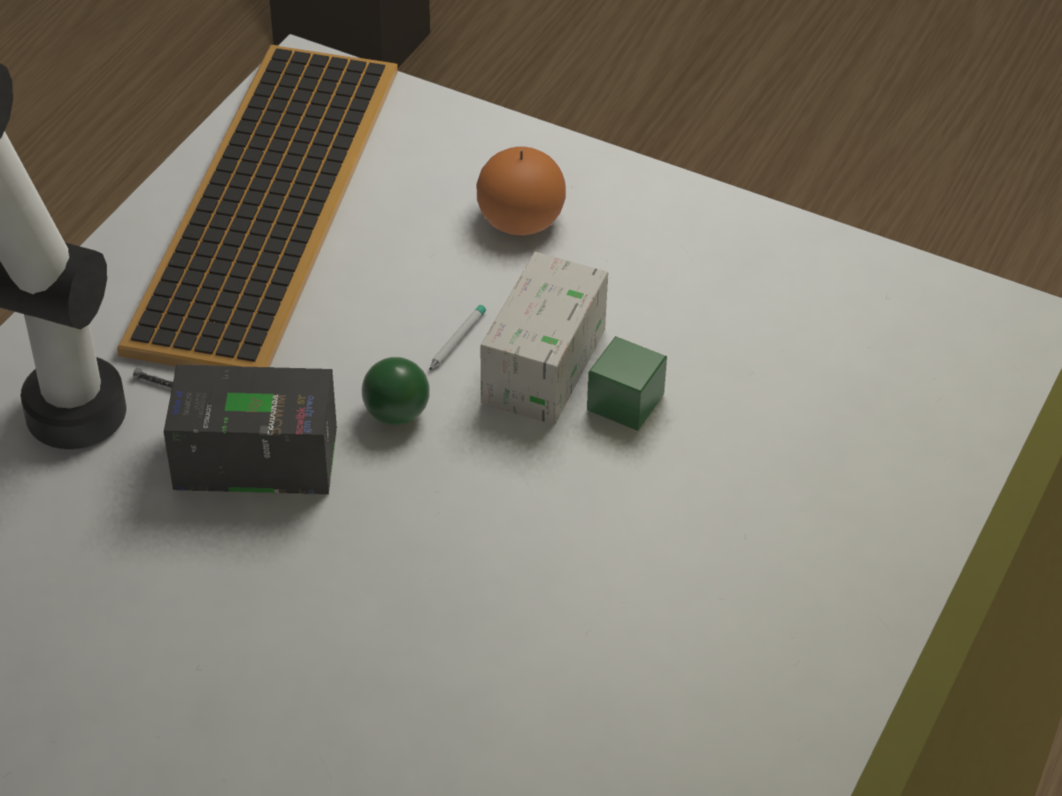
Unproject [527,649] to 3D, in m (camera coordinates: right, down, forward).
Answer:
(-0.002, 0.192, 1.637)

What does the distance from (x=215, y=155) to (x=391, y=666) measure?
23.89 inches

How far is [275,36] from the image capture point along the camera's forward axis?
3.542 meters

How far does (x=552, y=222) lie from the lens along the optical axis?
194.1 cm

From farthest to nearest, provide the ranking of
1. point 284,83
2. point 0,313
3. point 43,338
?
point 0,313
point 284,83
point 43,338

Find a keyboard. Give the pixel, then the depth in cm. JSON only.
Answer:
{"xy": [260, 212], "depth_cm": 194.9}

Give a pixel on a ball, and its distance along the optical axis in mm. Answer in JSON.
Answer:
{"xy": [396, 391], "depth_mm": 1754}

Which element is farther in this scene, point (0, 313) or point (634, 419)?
point (0, 313)

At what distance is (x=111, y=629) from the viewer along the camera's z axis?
1645 millimetres

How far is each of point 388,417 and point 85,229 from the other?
1.611 meters

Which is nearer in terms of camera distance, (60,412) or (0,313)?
(60,412)

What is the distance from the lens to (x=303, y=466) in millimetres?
1716

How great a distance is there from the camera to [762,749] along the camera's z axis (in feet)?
5.174

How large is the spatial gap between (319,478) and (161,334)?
22.1 centimetres

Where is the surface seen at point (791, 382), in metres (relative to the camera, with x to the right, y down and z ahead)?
(0.222, -0.013, 1.834)

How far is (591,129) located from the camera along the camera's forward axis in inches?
135.00

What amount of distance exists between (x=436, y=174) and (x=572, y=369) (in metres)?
0.310

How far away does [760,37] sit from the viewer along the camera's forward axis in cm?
360.0

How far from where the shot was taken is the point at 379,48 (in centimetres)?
344.4
